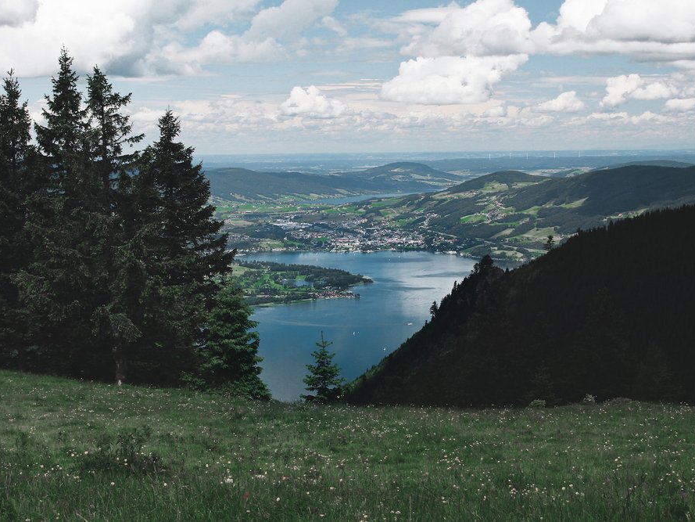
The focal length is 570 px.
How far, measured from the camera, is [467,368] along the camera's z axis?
6806 centimetres

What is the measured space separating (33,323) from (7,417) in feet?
52.6

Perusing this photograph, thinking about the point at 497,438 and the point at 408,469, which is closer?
the point at 408,469

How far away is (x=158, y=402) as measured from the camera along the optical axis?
23365 millimetres

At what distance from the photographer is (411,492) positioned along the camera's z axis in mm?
7753

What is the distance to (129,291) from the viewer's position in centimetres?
3118

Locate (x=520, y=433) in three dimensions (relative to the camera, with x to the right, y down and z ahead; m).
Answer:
(5.27, 5.24, 17.36)

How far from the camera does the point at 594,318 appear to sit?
68.1 meters

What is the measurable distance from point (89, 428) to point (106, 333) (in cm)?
1592

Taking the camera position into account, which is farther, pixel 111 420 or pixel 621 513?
pixel 111 420

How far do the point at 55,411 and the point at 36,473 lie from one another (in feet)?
38.2

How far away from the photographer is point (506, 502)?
6799 millimetres

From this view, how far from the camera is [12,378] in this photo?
26.3 m

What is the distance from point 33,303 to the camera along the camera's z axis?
99.8 ft

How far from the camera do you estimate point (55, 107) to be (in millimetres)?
34681

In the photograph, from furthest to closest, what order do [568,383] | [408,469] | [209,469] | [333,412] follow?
[568,383]
[333,412]
[408,469]
[209,469]

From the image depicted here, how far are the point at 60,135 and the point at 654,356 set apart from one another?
68097 mm

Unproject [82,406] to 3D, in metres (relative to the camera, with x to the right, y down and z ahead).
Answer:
(-9.63, 5.28, 20.78)

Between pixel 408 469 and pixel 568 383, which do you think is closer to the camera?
pixel 408 469

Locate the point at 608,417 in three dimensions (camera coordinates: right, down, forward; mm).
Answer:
(9530, 5708, 20782)

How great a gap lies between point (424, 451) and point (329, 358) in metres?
30.2

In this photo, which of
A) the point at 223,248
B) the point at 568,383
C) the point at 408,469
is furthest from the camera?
the point at 568,383

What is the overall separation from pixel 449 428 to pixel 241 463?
7986mm
